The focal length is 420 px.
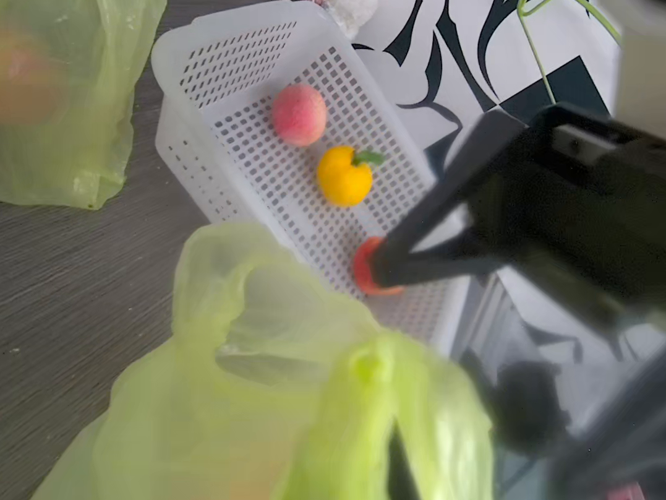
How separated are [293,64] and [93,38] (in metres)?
0.28

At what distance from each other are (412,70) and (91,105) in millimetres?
595

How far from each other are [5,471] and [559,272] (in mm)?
305

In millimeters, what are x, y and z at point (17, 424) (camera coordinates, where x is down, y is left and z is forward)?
(92, 182, 265)

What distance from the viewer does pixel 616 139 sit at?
0.13 m

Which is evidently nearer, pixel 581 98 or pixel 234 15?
pixel 234 15

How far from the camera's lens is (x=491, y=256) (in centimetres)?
17.0

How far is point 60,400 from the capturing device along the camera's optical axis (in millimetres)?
281

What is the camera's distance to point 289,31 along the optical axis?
43.8 cm

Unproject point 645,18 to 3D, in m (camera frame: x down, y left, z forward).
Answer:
(-0.057, -0.082, 0.098)

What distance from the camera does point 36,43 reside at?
0.23 m

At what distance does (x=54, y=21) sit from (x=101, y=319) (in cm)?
18.1

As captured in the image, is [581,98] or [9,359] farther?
[581,98]

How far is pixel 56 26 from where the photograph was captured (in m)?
0.23

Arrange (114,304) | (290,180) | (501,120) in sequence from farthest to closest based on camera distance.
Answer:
(290,180)
(114,304)
(501,120)

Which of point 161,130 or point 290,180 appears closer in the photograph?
point 161,130

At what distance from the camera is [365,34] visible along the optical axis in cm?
74.0

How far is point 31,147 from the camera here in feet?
0.87

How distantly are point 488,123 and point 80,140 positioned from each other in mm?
248

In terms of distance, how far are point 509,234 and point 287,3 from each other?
1.157ft

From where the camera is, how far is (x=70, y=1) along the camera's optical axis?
0.728ft

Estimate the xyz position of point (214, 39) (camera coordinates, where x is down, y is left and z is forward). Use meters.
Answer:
(-0.160, 0.095, 0.328)

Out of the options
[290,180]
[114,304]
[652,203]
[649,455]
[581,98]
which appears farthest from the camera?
[581,98]
